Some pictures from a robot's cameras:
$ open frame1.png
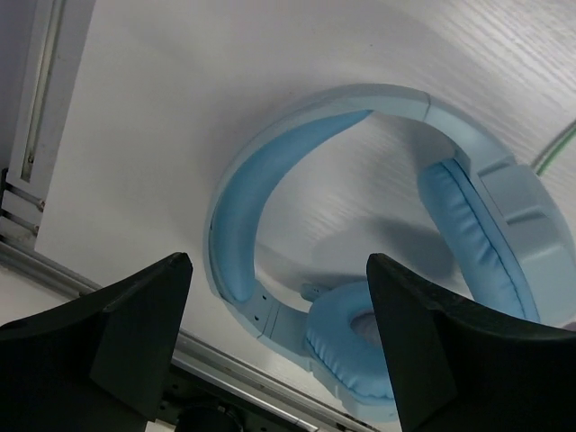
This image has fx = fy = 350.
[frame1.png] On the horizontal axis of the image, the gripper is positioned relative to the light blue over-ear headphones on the left.
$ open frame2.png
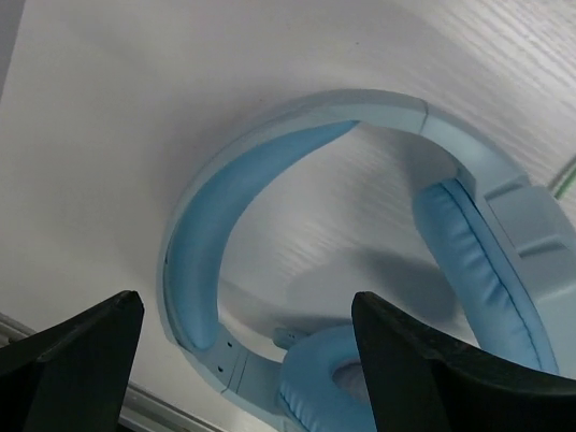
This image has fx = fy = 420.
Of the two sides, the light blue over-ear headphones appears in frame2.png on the right.
